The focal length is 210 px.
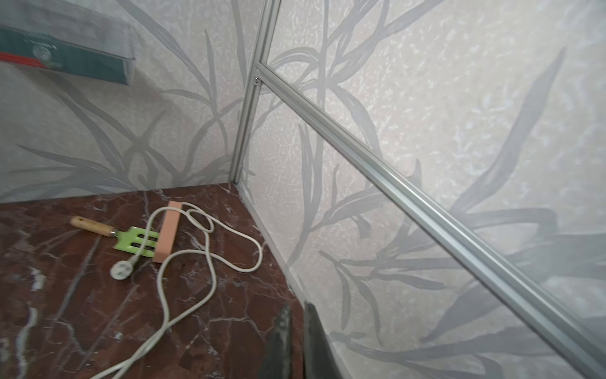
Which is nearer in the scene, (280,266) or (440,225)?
(440,225)

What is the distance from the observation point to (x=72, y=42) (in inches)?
14.49

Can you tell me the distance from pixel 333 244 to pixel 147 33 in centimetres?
61.2

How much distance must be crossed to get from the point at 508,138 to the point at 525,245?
12.4 cm

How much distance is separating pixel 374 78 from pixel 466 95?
0.480 feet

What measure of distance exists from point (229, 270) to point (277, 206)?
0.705 feet

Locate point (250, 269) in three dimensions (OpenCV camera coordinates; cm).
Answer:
(-12.1, 19.4, 56.2)

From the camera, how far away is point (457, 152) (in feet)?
0.991

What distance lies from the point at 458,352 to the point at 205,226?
0.608m

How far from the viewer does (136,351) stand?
360 mm

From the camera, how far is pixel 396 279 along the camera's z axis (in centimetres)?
39.1

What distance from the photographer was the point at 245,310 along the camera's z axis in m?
0.493

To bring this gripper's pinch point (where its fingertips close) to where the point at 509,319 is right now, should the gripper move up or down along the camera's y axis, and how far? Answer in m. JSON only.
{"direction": "down", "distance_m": 0.107}

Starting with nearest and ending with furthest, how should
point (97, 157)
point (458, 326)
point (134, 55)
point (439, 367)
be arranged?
point (458, 326)
point (439, 367)
point (134, 55)
point (97, 157)

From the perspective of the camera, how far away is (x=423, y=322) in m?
0.362

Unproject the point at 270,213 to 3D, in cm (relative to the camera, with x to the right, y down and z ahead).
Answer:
(-8.3, 7.1, 69.2)

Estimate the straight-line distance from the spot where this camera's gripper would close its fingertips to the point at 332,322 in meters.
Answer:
0.503

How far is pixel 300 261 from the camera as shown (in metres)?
0.598

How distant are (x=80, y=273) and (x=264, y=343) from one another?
403mm

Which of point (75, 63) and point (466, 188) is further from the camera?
point (75, 63)

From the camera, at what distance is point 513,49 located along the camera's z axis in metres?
0.250

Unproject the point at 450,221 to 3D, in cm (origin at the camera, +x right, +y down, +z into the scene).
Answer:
(21.3, 3.9, 29.2)

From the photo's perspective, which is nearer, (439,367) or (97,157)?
(439,367)

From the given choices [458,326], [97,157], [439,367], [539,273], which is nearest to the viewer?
[539,273]

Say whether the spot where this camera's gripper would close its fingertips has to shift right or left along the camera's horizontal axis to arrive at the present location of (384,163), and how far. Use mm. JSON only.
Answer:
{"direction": "right", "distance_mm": 149}

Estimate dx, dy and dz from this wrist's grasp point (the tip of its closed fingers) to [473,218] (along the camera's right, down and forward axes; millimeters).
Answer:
(247, -15, 200)

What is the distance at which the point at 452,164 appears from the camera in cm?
30.8
